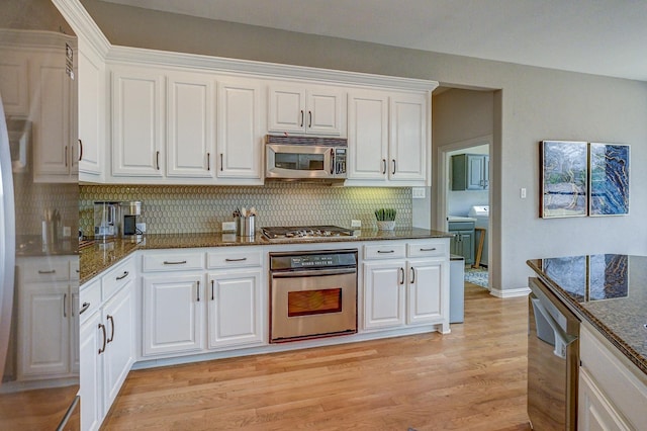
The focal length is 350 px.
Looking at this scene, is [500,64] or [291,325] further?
[500,64]

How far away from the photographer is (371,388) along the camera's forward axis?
2322 mm

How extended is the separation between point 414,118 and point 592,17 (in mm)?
1836

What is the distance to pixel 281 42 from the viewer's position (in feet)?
11.2

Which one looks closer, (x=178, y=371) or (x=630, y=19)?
(x=178, y=371)

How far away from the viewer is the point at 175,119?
281cm

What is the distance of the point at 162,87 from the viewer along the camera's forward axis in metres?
2.78

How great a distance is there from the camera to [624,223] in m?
4.98

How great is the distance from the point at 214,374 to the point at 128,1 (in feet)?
10.1

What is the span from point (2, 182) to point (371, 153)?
9.71ft

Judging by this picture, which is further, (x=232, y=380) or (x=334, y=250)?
(x=334, y=250)

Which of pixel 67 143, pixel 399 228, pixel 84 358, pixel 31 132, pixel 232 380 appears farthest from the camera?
pixel 399 228

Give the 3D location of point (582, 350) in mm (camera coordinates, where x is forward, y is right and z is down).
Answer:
(1231, 912, 475)

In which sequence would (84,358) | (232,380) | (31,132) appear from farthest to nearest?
(232,380) → (84,358) → (31,132)

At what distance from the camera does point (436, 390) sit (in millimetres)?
2299

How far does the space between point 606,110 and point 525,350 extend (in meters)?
3.93

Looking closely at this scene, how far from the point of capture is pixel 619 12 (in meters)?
3.16

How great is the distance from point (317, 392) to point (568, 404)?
1432 millimetres

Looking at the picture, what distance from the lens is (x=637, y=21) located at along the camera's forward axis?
3332mm

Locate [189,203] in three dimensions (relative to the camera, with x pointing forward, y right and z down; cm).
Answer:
(319, -122, -11)

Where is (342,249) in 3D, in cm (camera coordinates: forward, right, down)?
(291, 16, 28)

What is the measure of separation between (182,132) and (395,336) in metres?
2.55

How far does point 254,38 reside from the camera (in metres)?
3.34
